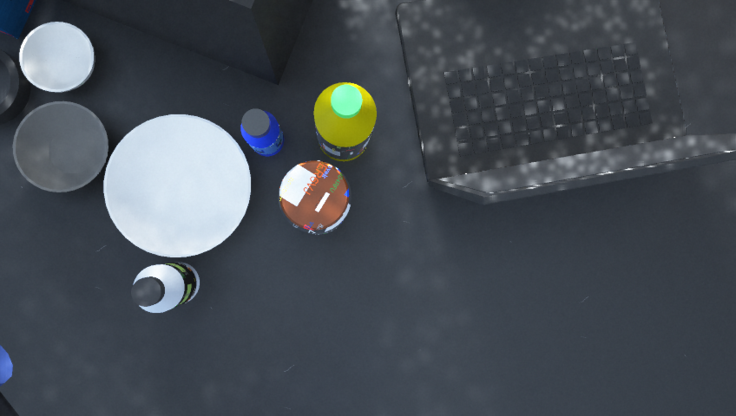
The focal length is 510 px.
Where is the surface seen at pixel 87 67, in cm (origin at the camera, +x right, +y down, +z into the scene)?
(-35.1, -17.6, 64.2)

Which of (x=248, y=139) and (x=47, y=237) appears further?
(x=47, y=237)

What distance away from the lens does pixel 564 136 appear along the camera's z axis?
67.0cm

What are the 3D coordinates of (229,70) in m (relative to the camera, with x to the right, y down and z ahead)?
(-0.178, -0.177, 0.659)

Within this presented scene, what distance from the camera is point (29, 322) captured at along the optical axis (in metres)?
0.624

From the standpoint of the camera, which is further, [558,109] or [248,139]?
[558,109]

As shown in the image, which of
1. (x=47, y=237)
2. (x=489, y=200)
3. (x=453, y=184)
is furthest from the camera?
(x=47, y=237)

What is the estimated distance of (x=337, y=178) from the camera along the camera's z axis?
1.673 feet

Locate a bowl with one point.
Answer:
[60, 146]

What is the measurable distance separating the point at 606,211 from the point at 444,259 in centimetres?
22.7

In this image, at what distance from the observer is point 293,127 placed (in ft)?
2.166

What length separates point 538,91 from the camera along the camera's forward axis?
67.2 centimetres

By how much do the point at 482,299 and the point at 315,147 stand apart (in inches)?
11.44

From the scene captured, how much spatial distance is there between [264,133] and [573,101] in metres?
0.403

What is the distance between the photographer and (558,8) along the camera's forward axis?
68.2cm

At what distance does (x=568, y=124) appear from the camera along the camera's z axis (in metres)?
0.673

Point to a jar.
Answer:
(315, 197)

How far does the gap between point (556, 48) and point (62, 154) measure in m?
0.645

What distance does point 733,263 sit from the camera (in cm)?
68.9
